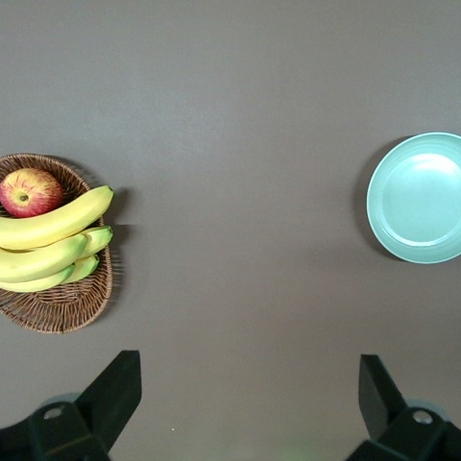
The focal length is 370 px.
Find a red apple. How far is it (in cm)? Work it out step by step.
Pixel: (31, 191)
Edge pixels: (24, 168), (36, 214)
Size in pixels = sqrt((36 - 24)^2 + (214 - 168)^2) = 48 px
Physical size: about 6.5 cm
Distance from the camera = focal length * physical size / size in pixels = 370 * 6.5 / 48 = 50.1 cm
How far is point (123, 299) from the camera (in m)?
0.610
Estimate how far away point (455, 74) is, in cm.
54.3
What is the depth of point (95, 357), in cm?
63.2
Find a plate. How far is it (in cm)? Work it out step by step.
Pixel: (431, 192)
Edge pixels: (432, 133), (432, 262)
Size in pixels = 262 - 133 = 129 px
Physical size: about 19.7 cm
Distance from the camera = focal length * physical size / size in pixels = 370 * 19.7 / 129 = 56.5 cm
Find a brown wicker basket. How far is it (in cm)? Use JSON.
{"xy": [64, 307], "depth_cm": 59.6}
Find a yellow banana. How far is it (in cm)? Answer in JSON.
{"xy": [45, 230], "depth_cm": 49.4}
